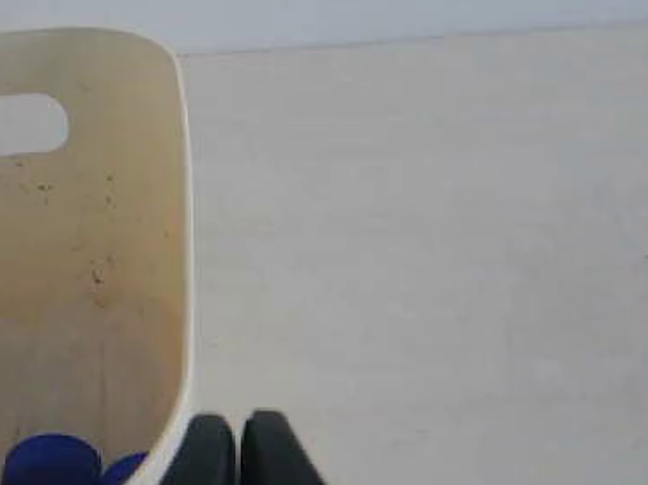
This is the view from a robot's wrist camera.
Find the distance between the surface at x=266, y=346 and the camera.
1: 1344 millimeters
2: 726 millimeters
3: 392 millimeters
Answer: 3
Which of the surface at x=222, y=25 and the surface at x=66, y=179 is at the greater distance from the camera?
1: the surface at x=222, y=25
2: the surface at x=66, y=179
Answer: 1
What's the distance from my viewpoint to the surface at x=38, y=71?
1: 332 millimeters
2: 187 millimeters
Answer: 1
Camera-wise, the surface at x=246, y=98 or the surface at x=316, y=326, which is closer?
1: the surface at x=316, y=326
2: the surface at x=246, y=98
Answer: 1
